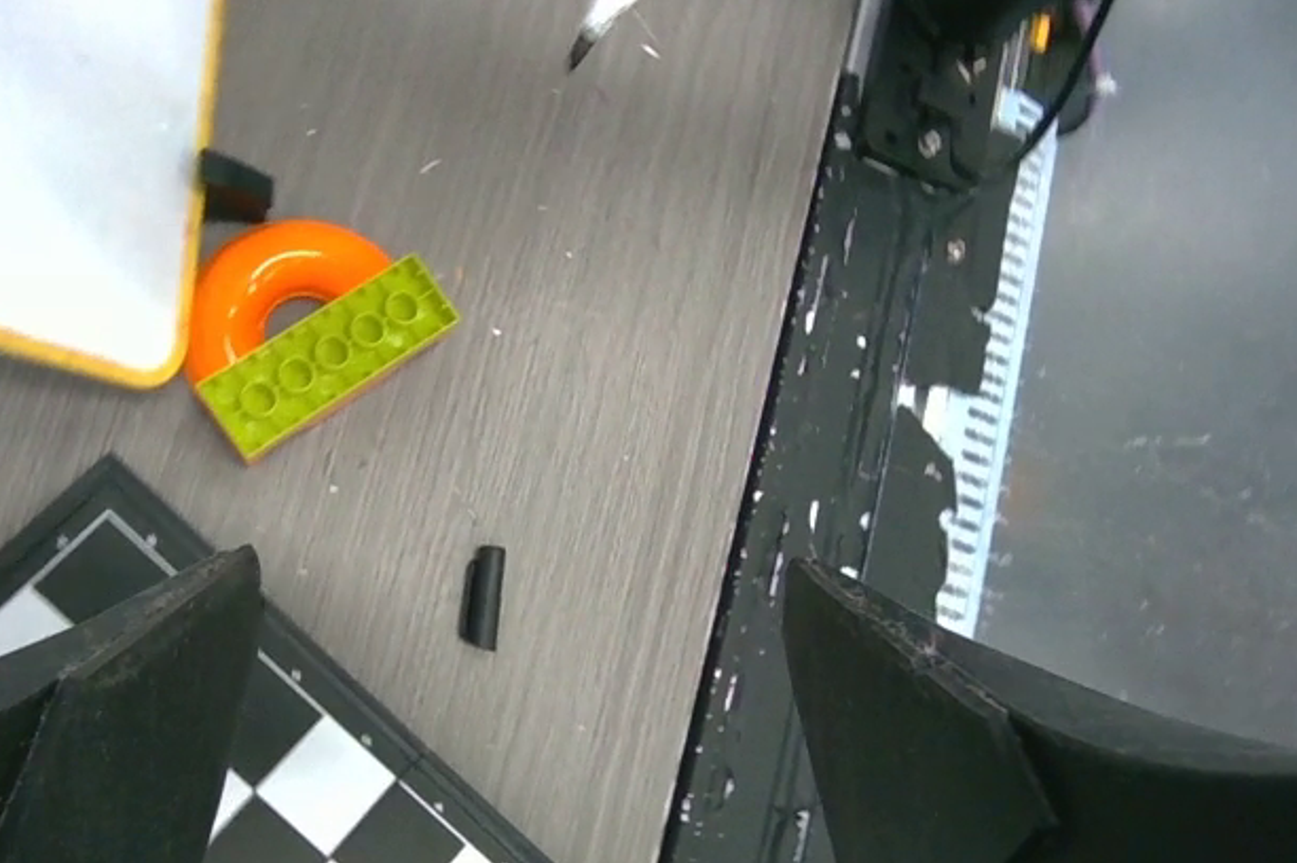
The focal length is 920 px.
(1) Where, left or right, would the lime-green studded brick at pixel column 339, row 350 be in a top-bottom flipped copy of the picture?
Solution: left
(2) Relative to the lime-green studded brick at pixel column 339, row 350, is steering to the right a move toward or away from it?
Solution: away from
